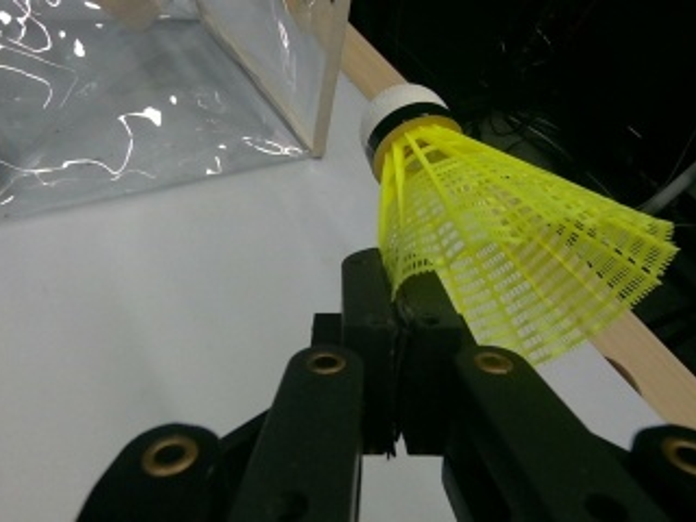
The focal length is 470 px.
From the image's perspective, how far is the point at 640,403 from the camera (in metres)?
0.314

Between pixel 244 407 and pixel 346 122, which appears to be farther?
pixel 346 122

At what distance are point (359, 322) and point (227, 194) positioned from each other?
0.871ft

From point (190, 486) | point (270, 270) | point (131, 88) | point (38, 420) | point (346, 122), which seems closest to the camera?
point (190, 486)

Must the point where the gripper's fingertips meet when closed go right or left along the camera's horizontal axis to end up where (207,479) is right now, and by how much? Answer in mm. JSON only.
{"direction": "left", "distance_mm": 23}

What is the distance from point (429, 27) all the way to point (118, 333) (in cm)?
164.8

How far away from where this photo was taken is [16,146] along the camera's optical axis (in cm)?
29.0

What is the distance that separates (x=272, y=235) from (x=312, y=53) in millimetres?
135

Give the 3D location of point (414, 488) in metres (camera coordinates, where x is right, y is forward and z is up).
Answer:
(0.034, 0.241, -0.116)

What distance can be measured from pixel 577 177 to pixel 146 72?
1.627 m

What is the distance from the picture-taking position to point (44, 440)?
0.205m

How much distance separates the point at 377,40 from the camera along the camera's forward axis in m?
1.580

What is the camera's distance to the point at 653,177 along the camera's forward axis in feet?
5.268

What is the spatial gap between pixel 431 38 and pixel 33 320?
5.522ft

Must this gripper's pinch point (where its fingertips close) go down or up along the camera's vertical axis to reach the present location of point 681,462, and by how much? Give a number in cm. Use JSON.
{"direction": "down", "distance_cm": 1.7}

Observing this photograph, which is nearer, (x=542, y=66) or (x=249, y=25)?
(x=249, y=25)

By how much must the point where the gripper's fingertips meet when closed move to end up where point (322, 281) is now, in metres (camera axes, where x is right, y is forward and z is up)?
(-0.024, 0.190, -0.007)

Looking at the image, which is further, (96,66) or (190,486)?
(96,66)

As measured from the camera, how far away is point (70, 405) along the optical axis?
216 mm

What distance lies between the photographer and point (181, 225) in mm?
296

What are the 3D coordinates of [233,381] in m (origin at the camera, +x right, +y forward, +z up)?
(-0.060, 0.246, -0.063)

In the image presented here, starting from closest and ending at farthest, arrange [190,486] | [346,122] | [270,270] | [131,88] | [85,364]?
[190,486] < [85,364] < [270,270] < [131,88] < [346,122]

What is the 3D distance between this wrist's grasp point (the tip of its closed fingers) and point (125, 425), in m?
0.169

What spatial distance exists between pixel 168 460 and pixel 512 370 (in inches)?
1.91

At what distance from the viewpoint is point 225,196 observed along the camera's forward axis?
321 millimetres

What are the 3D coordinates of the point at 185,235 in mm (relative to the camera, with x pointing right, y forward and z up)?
(-100, 292, 16)

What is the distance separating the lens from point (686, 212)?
1.459 metres
